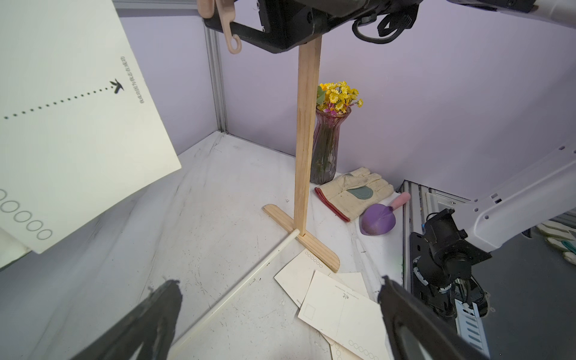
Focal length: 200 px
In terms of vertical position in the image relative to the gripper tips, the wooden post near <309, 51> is further up.
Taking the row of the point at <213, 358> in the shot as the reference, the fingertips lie above it.
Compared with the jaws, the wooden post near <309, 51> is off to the right.
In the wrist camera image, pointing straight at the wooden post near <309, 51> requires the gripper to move up.
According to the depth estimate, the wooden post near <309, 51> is 25.7 cm from the camera.
